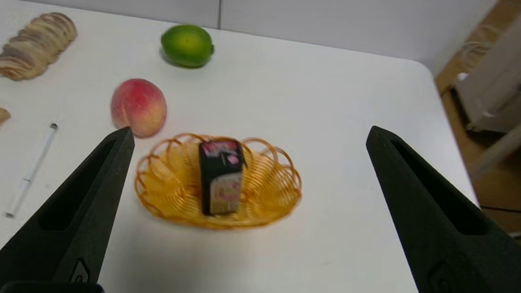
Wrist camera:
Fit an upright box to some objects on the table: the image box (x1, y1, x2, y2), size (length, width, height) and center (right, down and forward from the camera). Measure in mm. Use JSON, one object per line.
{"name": "red peach", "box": [111, 79, 167, 138], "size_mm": [66, 51, 75], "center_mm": [-156, -41, 393]}

